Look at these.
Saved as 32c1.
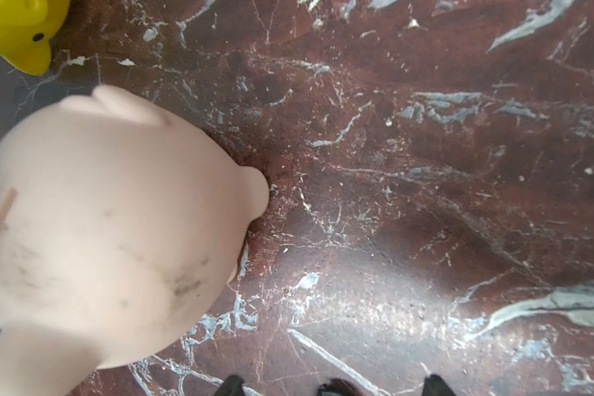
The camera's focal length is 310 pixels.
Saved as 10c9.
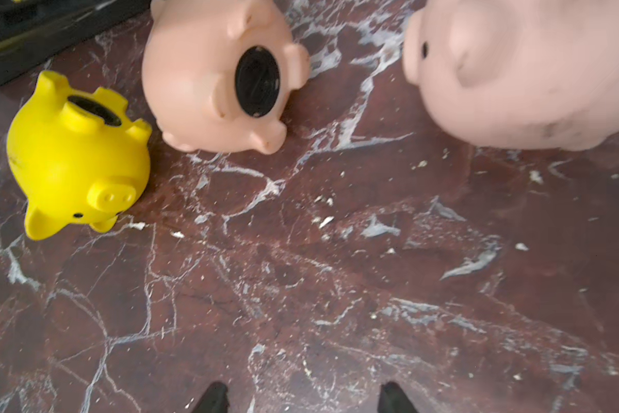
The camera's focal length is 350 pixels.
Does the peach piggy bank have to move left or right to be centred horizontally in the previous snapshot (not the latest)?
right
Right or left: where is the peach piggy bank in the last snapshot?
right
